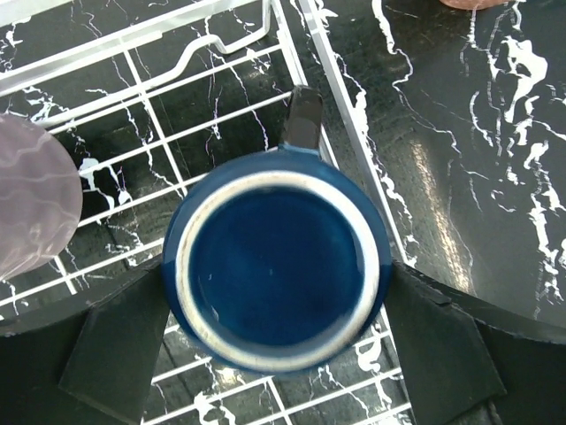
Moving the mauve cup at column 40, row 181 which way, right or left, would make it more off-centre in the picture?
Left

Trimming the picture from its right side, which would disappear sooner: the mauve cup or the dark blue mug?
The dark blue mug

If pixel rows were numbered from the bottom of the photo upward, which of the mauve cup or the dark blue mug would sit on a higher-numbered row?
The mauve cup

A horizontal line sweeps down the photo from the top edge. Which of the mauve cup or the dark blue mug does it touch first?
The mauve cup

